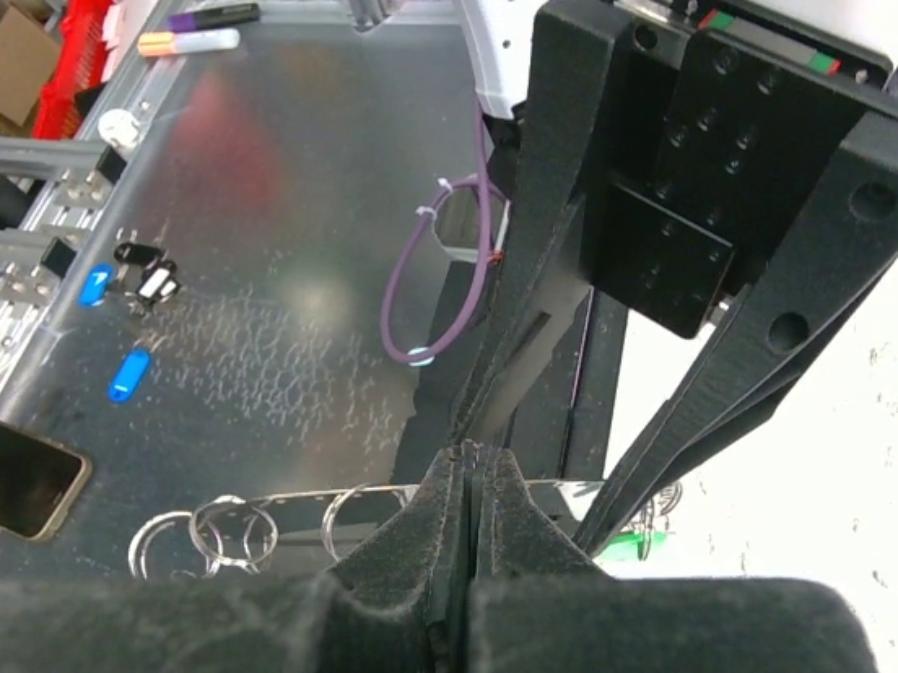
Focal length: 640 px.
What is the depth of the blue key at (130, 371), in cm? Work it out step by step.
Actual size ≈ 4.9 cm
Endpoints: (115, 400), (143, 350)
Apparent size = √((143 - 115)² + (400 - 350)²) = 57 px
Depth = focal length × actual size / apparent size = 640 × 4.9 / 57 = 55.0 cm
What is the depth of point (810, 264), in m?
0.13
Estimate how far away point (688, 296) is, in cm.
19.0
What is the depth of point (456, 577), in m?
0.08
